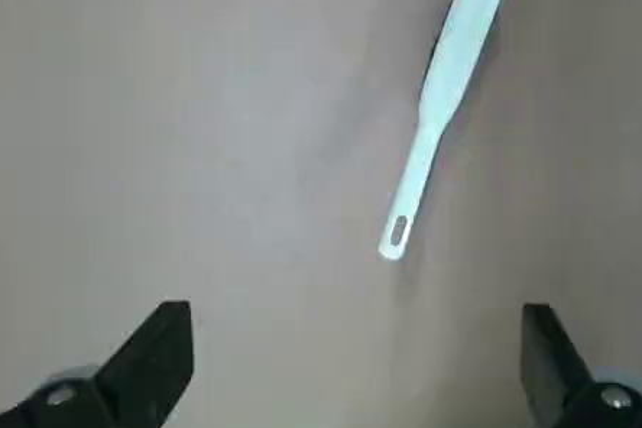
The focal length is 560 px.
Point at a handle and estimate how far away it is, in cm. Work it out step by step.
Position in the image: (395, 237)
Edges: (388, 259), (430, 128)
Apparent size = sqrt((430 - 388)**2 + (259 - 128)**2) = 138 px
Real size ~ 12.6 cm
Depth = focal length * real size / apparent size = 560 * 12.6 / 138 = 51.1 cm
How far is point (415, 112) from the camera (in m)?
0.57
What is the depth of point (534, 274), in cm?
60.9
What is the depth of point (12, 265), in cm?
61.0
